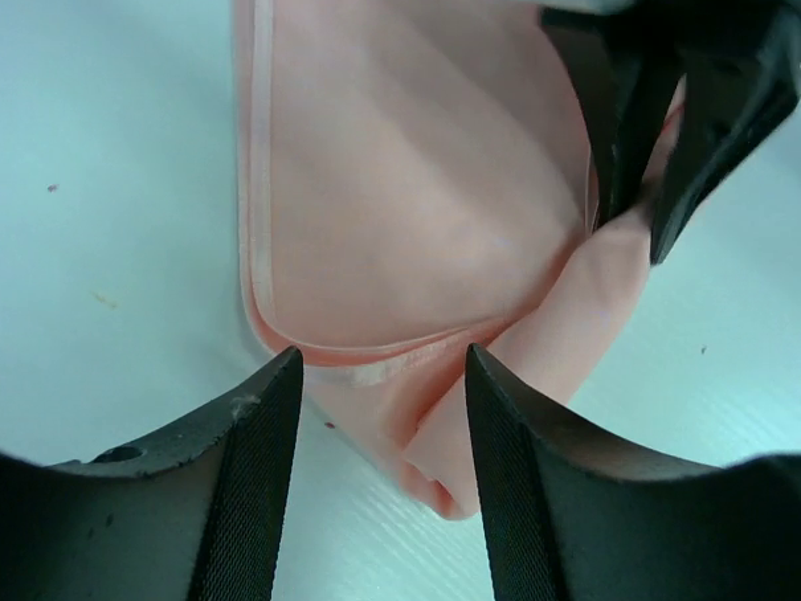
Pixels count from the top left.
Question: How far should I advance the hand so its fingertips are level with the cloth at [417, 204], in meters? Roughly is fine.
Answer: Approximately 0.09 meters

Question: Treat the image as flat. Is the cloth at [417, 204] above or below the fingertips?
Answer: Above

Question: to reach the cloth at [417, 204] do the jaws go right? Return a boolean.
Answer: True

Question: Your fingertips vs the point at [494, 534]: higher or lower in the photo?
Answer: Higher

